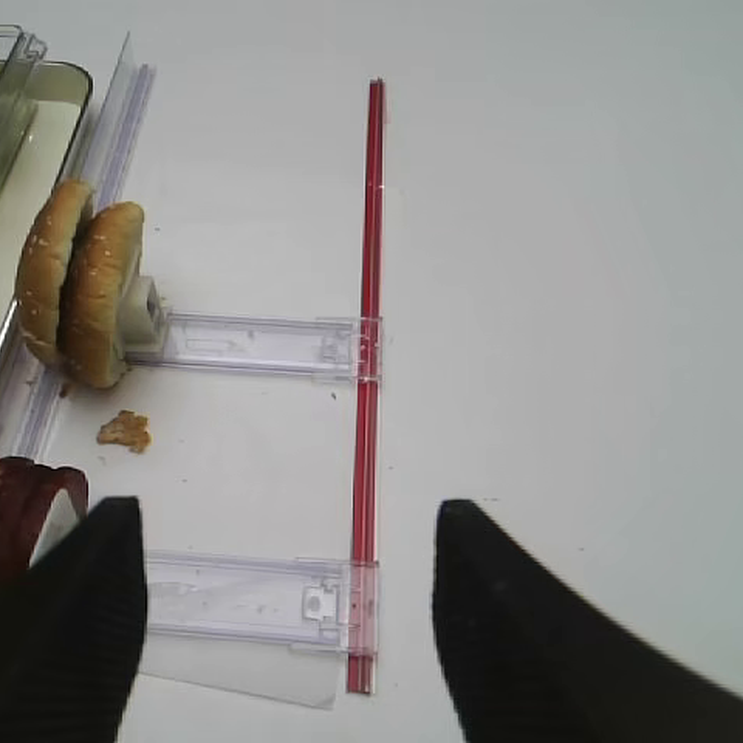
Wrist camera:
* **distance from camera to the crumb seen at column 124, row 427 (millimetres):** 375
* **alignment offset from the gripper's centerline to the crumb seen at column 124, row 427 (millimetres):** left by 81 and down by 100
